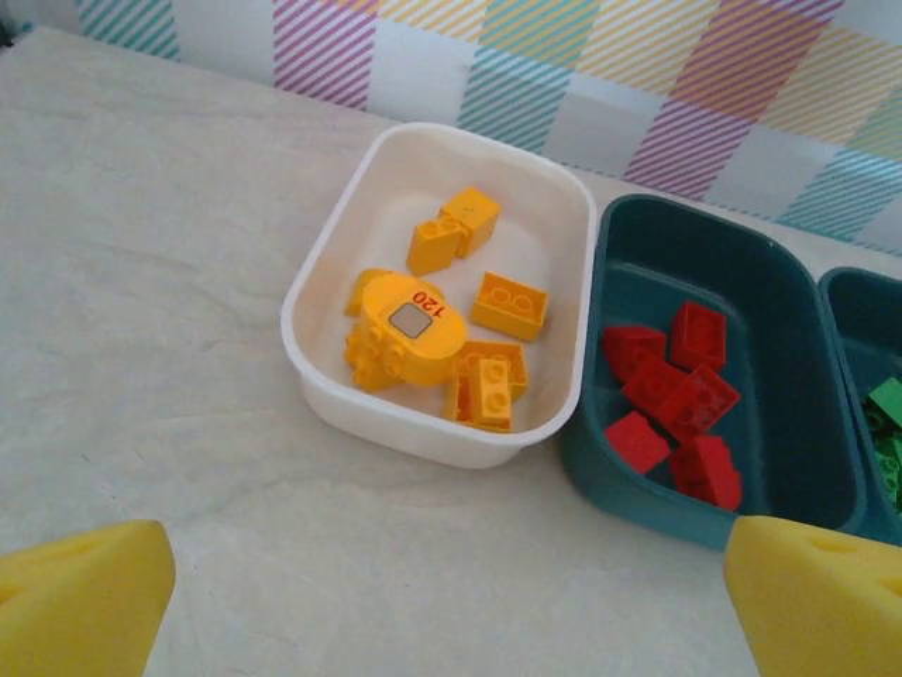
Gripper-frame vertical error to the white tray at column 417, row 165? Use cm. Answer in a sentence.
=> For the arm to point straight at the white tray at column 417, row 165, its up/down shift in the gripper's own frame is 0.7 centimeters up.
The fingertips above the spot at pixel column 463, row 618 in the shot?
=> Yes.
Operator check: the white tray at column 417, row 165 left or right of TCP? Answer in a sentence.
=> The lateral correction needed for the white tray at column 417, row 165 is to the left.
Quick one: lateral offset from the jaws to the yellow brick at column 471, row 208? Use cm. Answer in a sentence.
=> For the fingers to line up with the yellow brick at column 471, row 208, the hand should shift 2.1 centimeters to the right.
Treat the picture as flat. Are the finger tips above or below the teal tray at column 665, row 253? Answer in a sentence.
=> The finger tips appear below the teal tray at column 665, row 253 in the picture.
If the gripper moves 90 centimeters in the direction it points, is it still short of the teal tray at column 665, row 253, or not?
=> no
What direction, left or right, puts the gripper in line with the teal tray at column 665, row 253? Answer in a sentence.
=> With respect to the fingers, the teal tray at column 665, row 253 is located on the right.
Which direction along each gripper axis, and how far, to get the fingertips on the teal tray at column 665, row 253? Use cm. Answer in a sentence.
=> The hand-frame displacement from the fingertips to the teal tray at column 665, row 253 is 17.8 centimeters to the right, 5.8 centimeters down and 35.8 centimeters forward.
